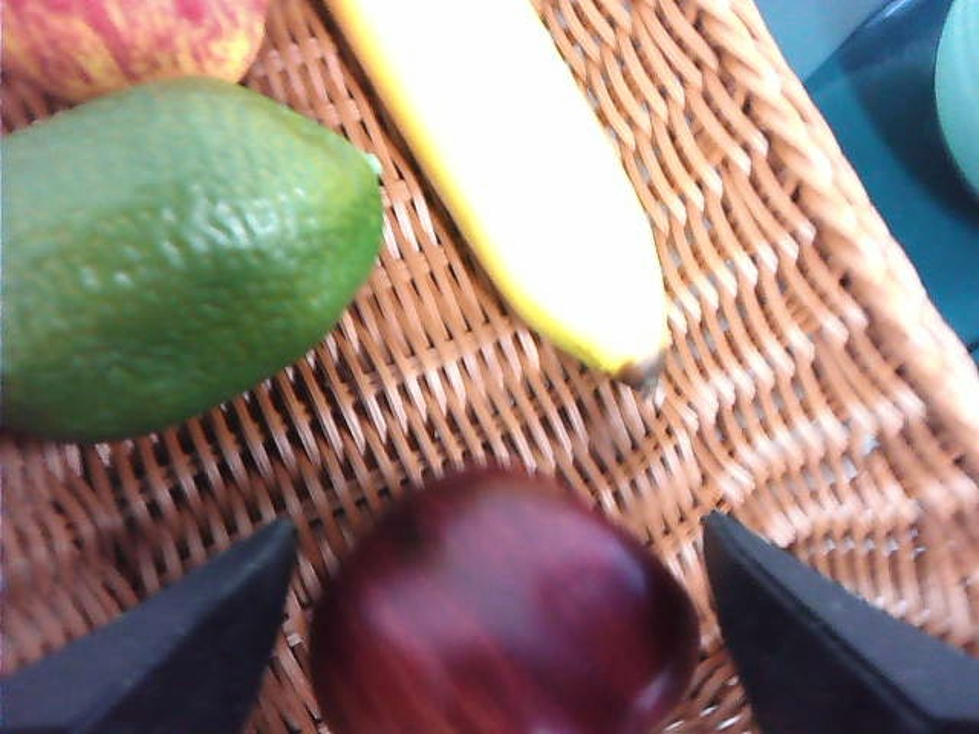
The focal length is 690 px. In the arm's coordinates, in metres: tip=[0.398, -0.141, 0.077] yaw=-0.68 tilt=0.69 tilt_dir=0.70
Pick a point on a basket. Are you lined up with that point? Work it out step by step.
Basket: at (796, 230)
Where the gripper would land if it went straight down: (506, 534)
Gap right in the picture ≈ 0.061 m
Gap up in the picture ≈ 0.063 m
Picture right, in the arm's axes = (cos(yaw), sin(yaw)) = (cos(-0.68), sin(-0.68)) = (0.778, -0.629)
Picture up, in the arm's axes = (-sin(yaw), cos(yaw)) = (0.629, 0.778)
Move = gap right × picture right + gap up × picture up = 0.061 × (0.778, -0.629) + 0.063 × (0.629, 0.778) = (0.087, 0.011) m
Target = tip + move = (0.398, -0.141) + (0.087, 0.011) = (0.485, -0.130) m
Length of the move = √(0.087² + 0.011²) = 0.088 m
Lined up (within 0.02 m)? 0.088 ≥ 0.02, so no
